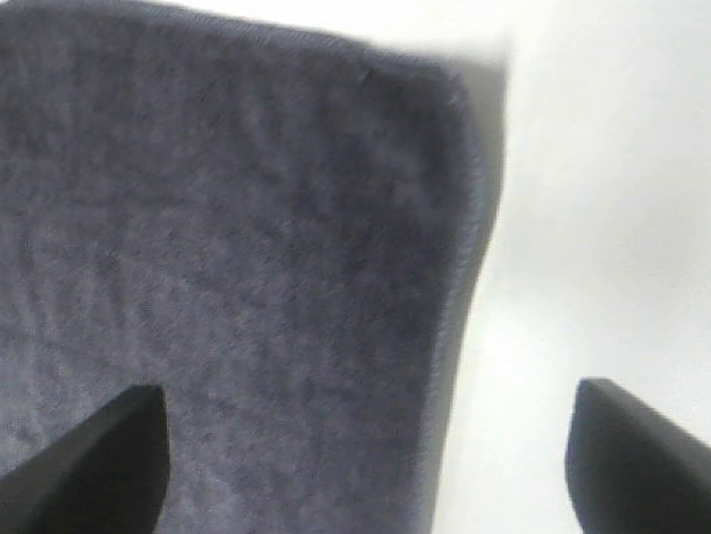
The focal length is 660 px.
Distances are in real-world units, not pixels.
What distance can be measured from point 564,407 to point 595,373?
0.051ft

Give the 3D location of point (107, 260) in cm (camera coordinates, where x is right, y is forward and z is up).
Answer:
(-10.7, 29.0, 0.3)

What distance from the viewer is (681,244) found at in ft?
0.607

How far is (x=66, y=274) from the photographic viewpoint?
303 millimetres

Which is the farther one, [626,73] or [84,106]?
[84,106]

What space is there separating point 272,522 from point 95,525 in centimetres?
19.3

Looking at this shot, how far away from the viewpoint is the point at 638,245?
0.190 m

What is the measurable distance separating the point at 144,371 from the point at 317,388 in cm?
8.6

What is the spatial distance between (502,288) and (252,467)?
0.132m

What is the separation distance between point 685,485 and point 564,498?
0.145 meters

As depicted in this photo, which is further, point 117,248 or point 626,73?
point 117,248

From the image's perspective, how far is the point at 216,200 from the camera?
0.841 feet

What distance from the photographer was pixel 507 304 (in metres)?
0.212

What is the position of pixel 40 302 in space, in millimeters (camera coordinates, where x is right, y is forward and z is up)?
(-147, 313, -17)

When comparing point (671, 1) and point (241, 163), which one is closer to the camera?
point (671, 1)

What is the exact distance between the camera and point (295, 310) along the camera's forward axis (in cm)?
24.9

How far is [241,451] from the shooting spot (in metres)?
0.274

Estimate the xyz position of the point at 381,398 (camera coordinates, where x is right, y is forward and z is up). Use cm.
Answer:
(1.0, 23.9, -4.7)

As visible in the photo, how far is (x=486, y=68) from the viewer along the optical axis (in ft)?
0.656

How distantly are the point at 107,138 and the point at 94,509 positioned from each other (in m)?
0.211

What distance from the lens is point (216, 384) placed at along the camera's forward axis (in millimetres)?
273
